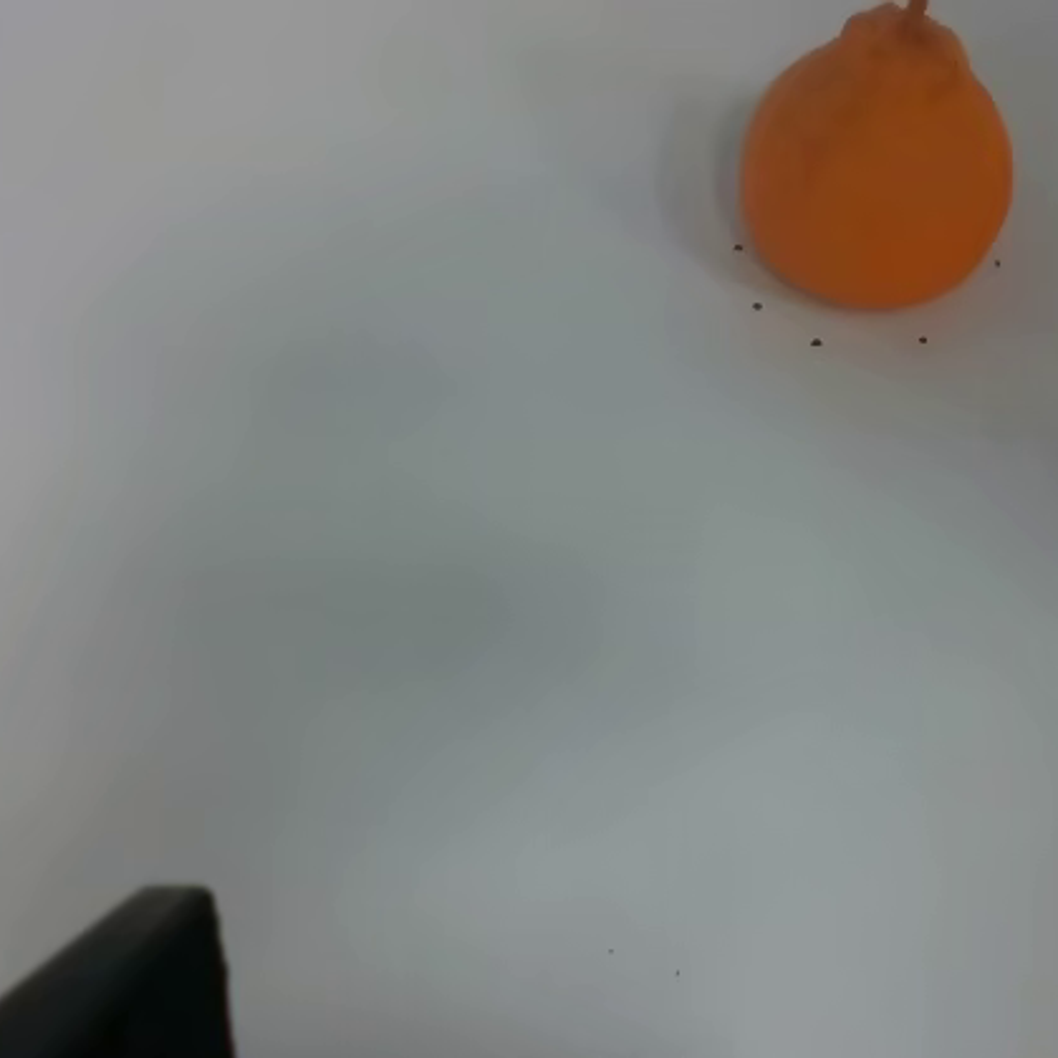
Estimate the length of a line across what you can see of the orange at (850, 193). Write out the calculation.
Physical size ≈ 8.0 cm
Opposite edges: (762, 263), (985, 89)
Apparent size = √((985 − 762)² + (263 − 89)²) = 283 px
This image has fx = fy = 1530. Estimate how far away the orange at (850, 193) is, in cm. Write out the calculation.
Depth = focal length × physical size ÷ apparent size = 1530 × 8.0 ÷ 283 = 43.3 cm
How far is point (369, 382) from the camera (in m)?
0.46
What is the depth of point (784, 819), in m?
0.38
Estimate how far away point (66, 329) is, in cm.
46.9
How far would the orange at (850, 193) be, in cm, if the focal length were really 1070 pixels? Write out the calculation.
Depth = focal length × physical size ÷ apparent size = 1070 × 8.0 ÷ 283 = 30.2 cm
